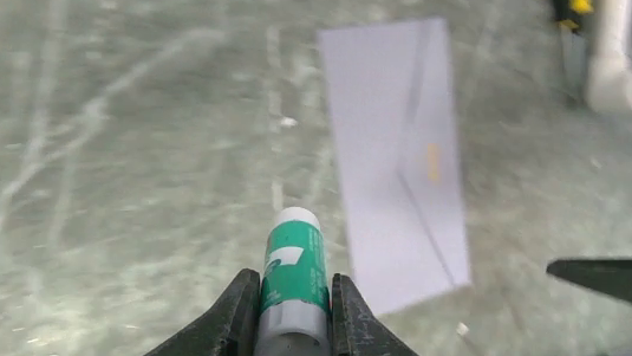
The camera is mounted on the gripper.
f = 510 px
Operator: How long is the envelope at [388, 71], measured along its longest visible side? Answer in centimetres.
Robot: 21.9 centimetres.
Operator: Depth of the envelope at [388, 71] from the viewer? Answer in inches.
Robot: 14.9 inches.
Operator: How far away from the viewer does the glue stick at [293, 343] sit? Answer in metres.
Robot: 0.118 metres.
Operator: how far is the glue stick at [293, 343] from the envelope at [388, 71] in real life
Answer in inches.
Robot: 11.8 inches.
